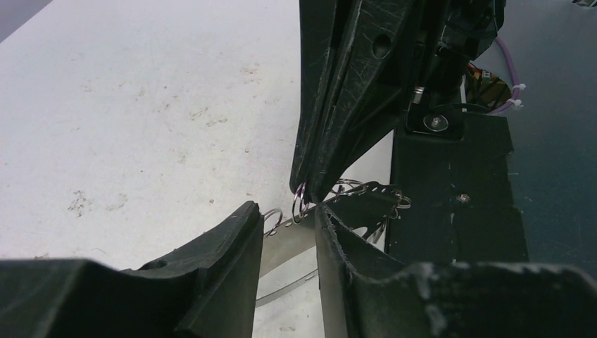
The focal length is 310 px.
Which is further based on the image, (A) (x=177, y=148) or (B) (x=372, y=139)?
(A) (x=177, y=148)

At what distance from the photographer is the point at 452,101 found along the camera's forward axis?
1.323 feet

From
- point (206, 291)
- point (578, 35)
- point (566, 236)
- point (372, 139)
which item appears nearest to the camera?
point (206, 291)

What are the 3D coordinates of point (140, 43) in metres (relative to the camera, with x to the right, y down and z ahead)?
(-0.273, -0.226, 0.526)

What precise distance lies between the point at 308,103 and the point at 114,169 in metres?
0.33

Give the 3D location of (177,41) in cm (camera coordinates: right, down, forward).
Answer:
(-20.5, -22.6, 52.2)

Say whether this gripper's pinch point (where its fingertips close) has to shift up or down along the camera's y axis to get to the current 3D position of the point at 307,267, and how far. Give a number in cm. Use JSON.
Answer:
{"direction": "down", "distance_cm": 7.6}

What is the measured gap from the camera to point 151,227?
333 mm

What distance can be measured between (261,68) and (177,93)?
132 millimetres

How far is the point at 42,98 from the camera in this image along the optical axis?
461mm

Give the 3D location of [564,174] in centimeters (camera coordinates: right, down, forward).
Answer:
(30.4, 0.2, 34.2)

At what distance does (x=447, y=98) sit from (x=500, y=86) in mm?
93

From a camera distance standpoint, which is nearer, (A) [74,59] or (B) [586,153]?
(B) [586,153]

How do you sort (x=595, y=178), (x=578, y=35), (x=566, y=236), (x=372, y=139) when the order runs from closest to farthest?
(x=372, y=139) < (x=566, y=236) < (x=595, y=178) < (x=578, y=35)

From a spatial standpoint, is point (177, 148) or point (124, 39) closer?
point (177, 148)

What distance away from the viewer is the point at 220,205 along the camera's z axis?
1.126 ft

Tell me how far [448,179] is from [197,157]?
0.987ft

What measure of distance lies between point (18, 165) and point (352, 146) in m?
0.45

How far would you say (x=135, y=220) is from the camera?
0.34m

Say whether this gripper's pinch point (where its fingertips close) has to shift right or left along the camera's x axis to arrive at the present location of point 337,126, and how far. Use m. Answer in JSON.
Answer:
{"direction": "right", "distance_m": 0.024}

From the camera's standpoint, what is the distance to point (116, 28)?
21.93 inches

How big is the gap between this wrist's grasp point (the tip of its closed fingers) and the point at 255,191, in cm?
20.6

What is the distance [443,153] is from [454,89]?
9.6cm

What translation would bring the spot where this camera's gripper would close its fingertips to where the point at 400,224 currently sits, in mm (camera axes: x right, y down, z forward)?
(114, 38, 170)

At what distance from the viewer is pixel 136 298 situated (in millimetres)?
40

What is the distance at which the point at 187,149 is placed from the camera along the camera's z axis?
39.0 centimetres

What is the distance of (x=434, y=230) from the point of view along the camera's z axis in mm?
314
